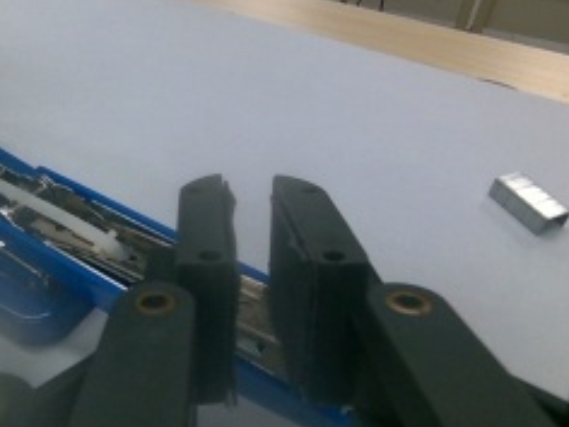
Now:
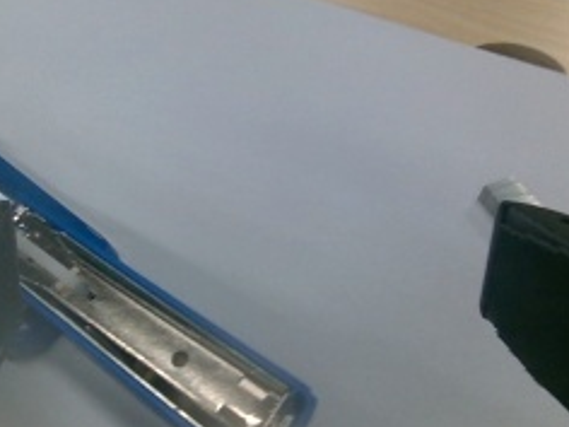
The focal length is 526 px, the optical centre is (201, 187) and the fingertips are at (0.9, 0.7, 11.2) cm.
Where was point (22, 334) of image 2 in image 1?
[43, 319]
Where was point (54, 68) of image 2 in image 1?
[52, 79]
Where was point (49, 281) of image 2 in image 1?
[84, 245]
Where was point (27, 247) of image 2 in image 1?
[57, 214]
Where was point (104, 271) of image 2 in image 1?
[146, 233]
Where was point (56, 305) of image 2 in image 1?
[96, 266]
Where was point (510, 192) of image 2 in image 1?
[518, 184]
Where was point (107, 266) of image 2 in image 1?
[147, 229]
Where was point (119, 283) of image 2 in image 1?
[164, 243]
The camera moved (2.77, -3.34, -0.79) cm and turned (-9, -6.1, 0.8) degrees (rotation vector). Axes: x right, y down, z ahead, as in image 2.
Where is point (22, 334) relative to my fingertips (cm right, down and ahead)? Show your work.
Match in image 1: (43, 319)
Lens distortion: small
Without the rotation = (43, 319) rotated by (9, 6.1, -0.8) degrees = (107, 233)
Disparity in y = 233 − 334 = -101 px
Pixels from centre = 233 − 187 = 46 px
Depth = (focal length × move down − pixels from centre × move ahead) / disparity = (526 × (-3.34) − 46 × (-0.79)) / (-101) = (-1756.84 − (-36.34)) / (-101) = -1720.5 / (-101) = 17.0 cm
Right of the camera = (x − centre x) × depth / focal length = (22 − 201) × 17.0 / 526 = -5.8 cm
Down from the camera = (y − centre y) × depth / focal length = (334 − 187) × 17.0 / 526 = 4.8 cm
From the fingertips = (right, down, depth) − fingertips = (-5.8, 4.8, 17.0) − (0.9, 0.7, 11.2) = (-6.7, 4.1, 5.8) cm
Between the fingers? no
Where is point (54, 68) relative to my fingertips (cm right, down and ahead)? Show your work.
Match in image 1: (52, 79)
Lens distortion: small
Without the rotation = (52, 79) rotated by (9, 6.1, -0.8) degrees = (104, -5)
Disparity in y = -5 − 68 = -73 px
Pixels from centre = -5 − 187 = -192 px
Depth = (focal length × move down − pixels from centre × move ahead) / disparity = (526 × (-3.34) − (-192) × (-0.79)) / (-73) = (-1756.84 − 151.68) / (-73) = -1908.52 / (-73) = 26.1 cm
Right of the camera = (x − centre x) × depth / focal length = (54 − 201) × 26.1 / 526 = -7.3 cm
Down from the camera = (y − centre y) × depth / focal length = (68 − 187) × 26.1 / 526 = -5.9 cm
From the fingertips = (right, down, depth) − fingertips = (-7.3, -5.9, 26.1) − (0.9, 0.7, 11.2) = (-8.2, -6.6, 14.9) cm
Between the fingers? no
